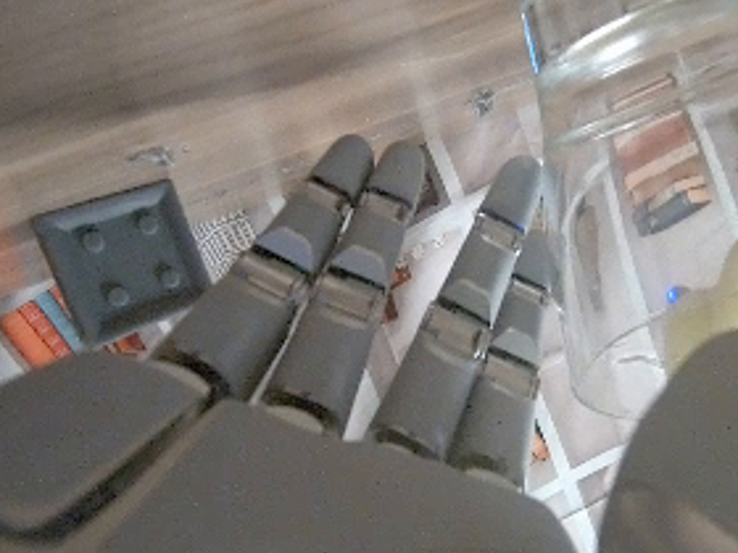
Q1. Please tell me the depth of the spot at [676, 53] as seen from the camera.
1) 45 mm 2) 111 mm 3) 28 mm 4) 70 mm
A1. 2) 111 mm

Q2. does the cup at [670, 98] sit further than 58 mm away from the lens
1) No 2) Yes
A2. 2) Yes

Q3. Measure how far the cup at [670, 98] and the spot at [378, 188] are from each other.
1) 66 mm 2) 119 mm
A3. 1) 66 mm

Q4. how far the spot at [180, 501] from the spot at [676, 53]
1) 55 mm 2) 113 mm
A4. 2) 113 mm

